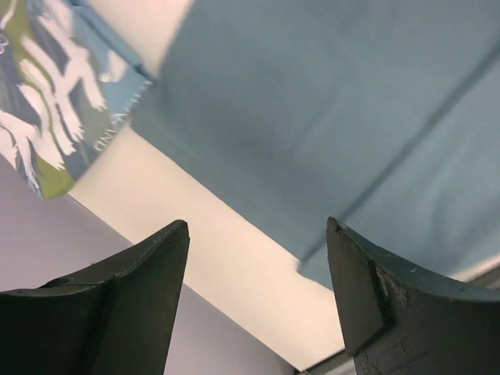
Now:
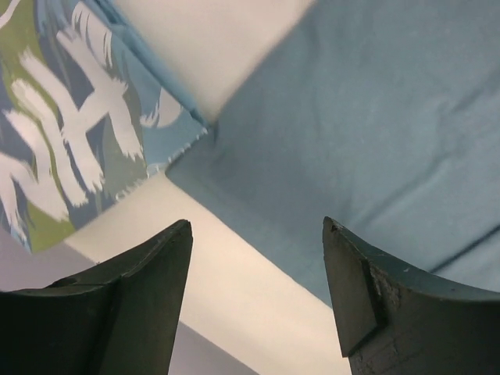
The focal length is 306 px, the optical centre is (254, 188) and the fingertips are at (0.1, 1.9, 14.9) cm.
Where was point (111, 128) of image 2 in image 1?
[84, 87]
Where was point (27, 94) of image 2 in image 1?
[31, 70]
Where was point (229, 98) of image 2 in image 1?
[163, 53]
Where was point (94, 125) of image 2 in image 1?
[73, 87]
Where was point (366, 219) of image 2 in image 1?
[290, 150]
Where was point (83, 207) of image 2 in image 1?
[72, 155]
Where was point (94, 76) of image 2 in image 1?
[68, 48]
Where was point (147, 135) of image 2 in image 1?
[106, 89]
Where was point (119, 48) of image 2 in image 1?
[79, 22]
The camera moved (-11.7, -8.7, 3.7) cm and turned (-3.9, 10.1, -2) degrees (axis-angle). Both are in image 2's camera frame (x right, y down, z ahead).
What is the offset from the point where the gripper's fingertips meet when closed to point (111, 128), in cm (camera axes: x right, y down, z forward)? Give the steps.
In image 1: (84, 87)
Lens distortion: small
Without the rotation = (84, 87) rotated by (3.9, -10.1, 2) degrees = (3, 41)
Shift in x = 3 − 111 = -108 px
Pixels from centre = 3 − 254 = -251 px
Depth = (focal length × move right − pixels from centre × move ahead) / shift = (306 × (-11.7) − (-251) × 3.7) / (-108) = (-3580.2 − (-928.7)) / (-108) = -2651.5 / (-108) = 24.6 cm
Right of the camera = (x − centre x) × depth / focal length = (111 − 254) × 24.6 / 306 = -11.5 cm
Down from the camera = (y − centre y) × depth / focal length = (128 − 188) × 24.6 / 306 = -4.8 cm
Offset = (right, down, depth) − fingertips = (-11.5, -4.8, 24.6) − (0.1, 1.9, 14.9) = (-11.6, -6.7, 9.7) cm
Between the fingers? no
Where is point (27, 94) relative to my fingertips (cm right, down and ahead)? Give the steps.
In image 1: (31, 70)
Lens distortion: small
Without the rotation = (31, 70) rotated by (3.9, -10.1, 2) degrees = (-69, 12)
Shift in x = -69 − 27 = -96 px
Pixels from centre = -69 − 254 = -323 px
Depth = (focal length × move right − pixels from centre × move ahead) / shift = (306 × (-11.7) − (-323) × 3.7) / (-96) = (-3580.2 − (-1195.1)) / (-96) = -2385.1 / (-96) = 24.8 cm
Right of the camera ≈ -18.6 cm
Down from the camera ≈ -7.7 cm
Offset = (right, down, depth) − fingertips = (-18.6, -7.7, 24.8) − (0.1, 1.9, 14.9) = (-18.7, -9.6, 9.9) cm
Between the fingers? no
